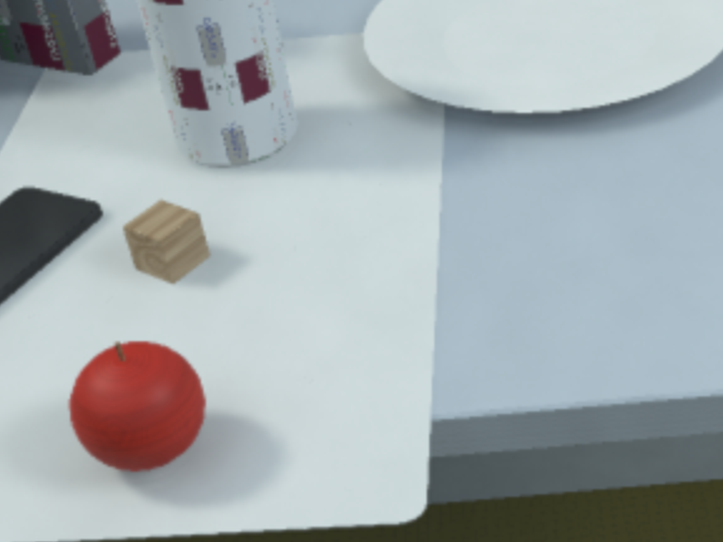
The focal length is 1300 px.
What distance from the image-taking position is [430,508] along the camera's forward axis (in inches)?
70.75

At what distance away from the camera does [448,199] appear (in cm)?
79.0

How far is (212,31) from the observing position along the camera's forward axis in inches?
31.14

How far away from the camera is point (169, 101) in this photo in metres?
0.837

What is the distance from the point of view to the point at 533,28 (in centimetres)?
94.5

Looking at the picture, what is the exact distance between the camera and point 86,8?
96.7 centimetres

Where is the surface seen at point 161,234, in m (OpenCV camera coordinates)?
(-0.111, -0.020, 0.744)

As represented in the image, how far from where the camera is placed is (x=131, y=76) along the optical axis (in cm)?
97.6

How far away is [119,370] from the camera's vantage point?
0.609 metres

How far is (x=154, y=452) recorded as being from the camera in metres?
0.608
